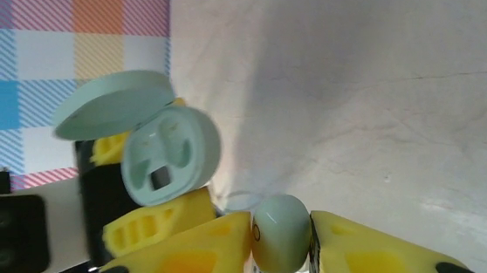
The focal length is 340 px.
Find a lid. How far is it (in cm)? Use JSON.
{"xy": [117, 102], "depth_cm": 13.6}
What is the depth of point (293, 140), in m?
0.395
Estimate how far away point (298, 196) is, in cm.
39.4
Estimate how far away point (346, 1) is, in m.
0.321
